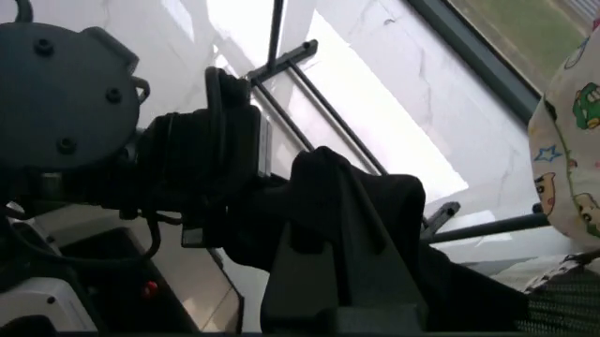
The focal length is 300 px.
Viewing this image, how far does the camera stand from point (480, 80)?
1060mm

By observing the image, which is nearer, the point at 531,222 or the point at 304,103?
the point at 531,222

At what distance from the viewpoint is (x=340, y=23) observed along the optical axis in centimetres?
105.2

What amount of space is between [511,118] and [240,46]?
3.093 feet

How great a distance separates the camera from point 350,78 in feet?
3.255

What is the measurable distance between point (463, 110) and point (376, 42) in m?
0.374

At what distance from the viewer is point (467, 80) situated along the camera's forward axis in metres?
1.055

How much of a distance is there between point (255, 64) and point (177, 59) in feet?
0.787

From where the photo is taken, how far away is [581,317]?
0.681 m

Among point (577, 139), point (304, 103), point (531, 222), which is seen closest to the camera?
point (577, 139)

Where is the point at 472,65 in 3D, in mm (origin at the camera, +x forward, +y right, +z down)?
(1060, 609, -360)

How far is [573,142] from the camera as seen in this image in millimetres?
349

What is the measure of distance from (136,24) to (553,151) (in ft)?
3.645

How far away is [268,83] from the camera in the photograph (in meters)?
0.951

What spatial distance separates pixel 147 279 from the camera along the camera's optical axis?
534mm

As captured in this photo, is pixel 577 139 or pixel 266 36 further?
pixel 266 36

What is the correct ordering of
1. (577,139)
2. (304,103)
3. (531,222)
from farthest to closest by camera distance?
1. (304,103)
2. (531,222)
3. (577,139)

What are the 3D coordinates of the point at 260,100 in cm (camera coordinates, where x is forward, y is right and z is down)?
(93.1, -11.7, -20.8)

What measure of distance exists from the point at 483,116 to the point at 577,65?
28.99 inches

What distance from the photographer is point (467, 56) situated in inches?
41.70

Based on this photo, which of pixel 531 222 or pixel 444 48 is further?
pixel 444 48

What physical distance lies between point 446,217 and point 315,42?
2.213 ft

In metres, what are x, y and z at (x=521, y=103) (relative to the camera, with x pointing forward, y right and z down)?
(1.007, 0.741, -0.218)
